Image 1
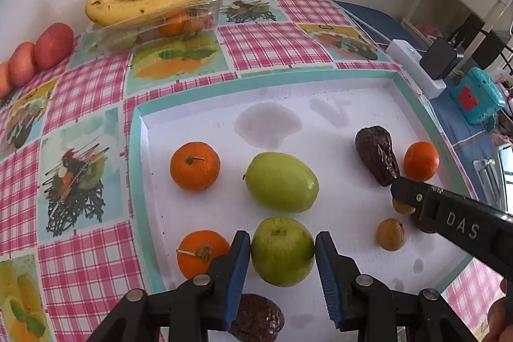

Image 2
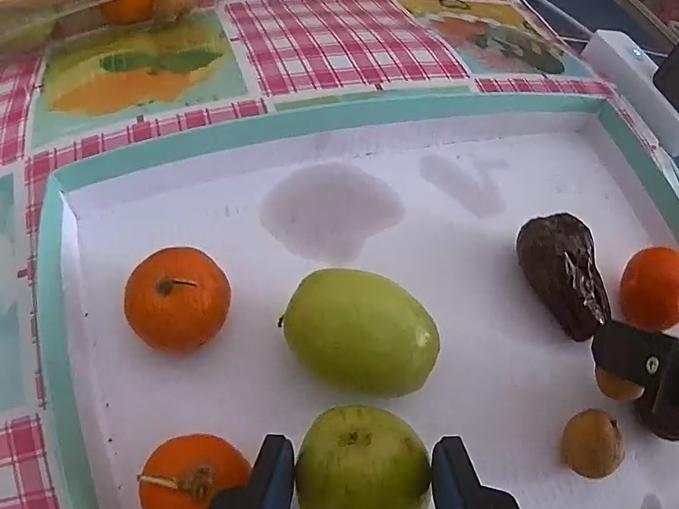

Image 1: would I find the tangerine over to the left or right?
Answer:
right
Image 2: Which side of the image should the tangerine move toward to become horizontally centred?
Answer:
left
